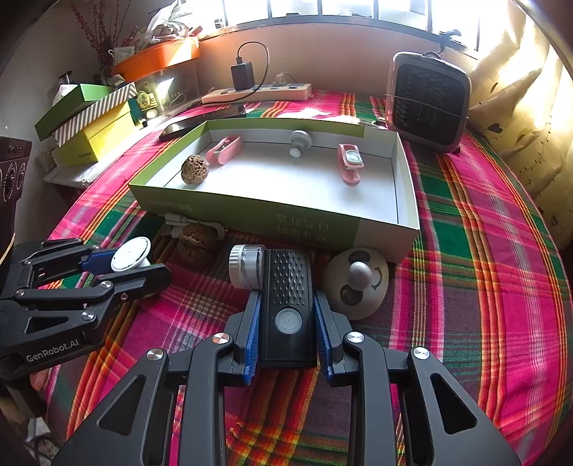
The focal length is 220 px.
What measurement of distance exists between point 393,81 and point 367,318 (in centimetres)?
27.8

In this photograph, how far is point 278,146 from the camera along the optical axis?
0.796 ft

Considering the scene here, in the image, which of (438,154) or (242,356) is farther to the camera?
(438,154)

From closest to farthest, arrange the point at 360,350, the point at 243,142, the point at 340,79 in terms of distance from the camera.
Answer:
the point at 360,350 < the point at 243,142 < the point at 340,79

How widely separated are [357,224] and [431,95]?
0.753ft

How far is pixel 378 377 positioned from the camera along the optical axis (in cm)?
5.6

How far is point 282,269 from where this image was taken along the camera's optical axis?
0.117m

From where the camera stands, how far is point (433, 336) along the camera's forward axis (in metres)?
0.103

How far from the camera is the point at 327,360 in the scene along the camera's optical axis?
71 mm

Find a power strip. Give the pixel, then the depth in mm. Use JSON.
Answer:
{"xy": [258, 93], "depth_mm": 394}

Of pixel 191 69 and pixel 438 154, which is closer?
pixel 438 154

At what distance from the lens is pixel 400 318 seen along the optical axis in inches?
4.50

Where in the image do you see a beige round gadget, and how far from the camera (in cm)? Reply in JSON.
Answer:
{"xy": [356, 281], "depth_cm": 10.9}

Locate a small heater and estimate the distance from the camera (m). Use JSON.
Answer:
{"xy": [428, 102], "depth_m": 0.192}

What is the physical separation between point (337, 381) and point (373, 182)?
0.175 m

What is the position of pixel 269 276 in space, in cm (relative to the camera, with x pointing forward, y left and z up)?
(11.5, 0.8, -1.9)

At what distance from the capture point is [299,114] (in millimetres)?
322

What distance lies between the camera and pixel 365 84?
42.5 cm

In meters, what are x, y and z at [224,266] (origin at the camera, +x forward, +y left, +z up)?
(0.148, 0.042, -0.018)

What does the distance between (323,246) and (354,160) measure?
8.9cm
